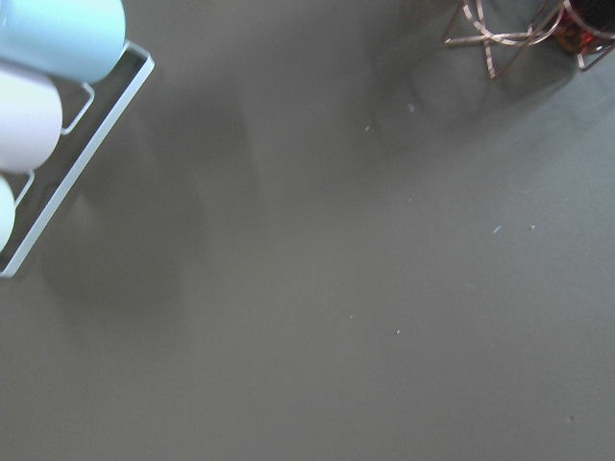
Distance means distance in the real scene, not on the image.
### How far is pixel x=291, y=51 located from pixel x=93, y=423? Roughly is fine.
about 37 centimetres

### Guess how far pixel x=349, y=174 is from the lens. Roughly is fine.
about 41 centimetres

### What's the depth to pixel x=177, y=193? Roughly is fine.
about 40 centimetres

### Depth estimate for pixel x=68, y=177, please. Roughly is fine.
about 39 centimetres

### Okay, pixel x=93, y=423 versus pixel x=339, y=34: which one's closer to the camera?
pixel x=93, y=423

### Are the camera and pixel x=291, y=51 more than 110 centimetres apart? (yes/no)
no

